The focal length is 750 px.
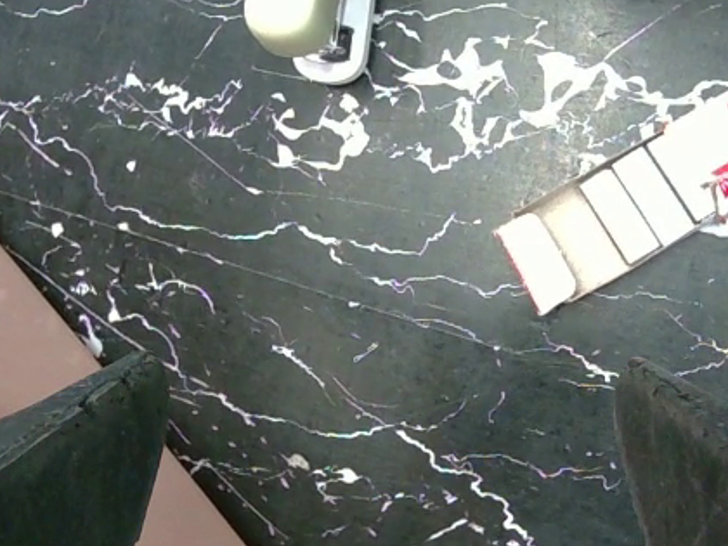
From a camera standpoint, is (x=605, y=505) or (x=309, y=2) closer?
(x=309, y=2)

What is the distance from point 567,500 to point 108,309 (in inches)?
8.32

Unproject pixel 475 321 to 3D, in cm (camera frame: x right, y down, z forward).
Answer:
(4.3, 1.8, 28.2)

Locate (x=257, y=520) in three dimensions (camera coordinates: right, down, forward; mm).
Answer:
(-44, 104, 316)

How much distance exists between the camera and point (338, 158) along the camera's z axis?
0.300 metres

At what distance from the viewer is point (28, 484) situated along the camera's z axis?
0.315 feet

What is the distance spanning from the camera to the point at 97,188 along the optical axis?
0.339m

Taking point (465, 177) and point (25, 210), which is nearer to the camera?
point (465, 177)

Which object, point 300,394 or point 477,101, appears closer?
point 477,101

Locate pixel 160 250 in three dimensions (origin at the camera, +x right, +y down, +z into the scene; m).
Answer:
(-0.087, -0.010, 0.329)

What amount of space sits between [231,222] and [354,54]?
0.086 meters

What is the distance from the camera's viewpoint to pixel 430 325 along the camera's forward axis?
288 millimetres

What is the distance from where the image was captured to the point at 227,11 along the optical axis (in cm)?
31.5

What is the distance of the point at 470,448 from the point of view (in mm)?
284

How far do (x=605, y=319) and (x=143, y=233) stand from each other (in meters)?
0.198

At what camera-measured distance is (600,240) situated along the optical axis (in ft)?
0.853

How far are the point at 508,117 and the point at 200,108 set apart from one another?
0.131 meters

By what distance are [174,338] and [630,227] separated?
0.193 meters

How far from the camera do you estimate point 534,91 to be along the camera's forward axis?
0.273 meters

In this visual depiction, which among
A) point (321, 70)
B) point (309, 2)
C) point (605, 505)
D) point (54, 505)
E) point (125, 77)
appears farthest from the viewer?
point (125, 77)

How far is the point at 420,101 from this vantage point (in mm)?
288

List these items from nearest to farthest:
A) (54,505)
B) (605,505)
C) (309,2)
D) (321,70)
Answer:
(54,505)
(309,2)
(605,505)
(321,70)

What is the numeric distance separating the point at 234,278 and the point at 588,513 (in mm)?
168
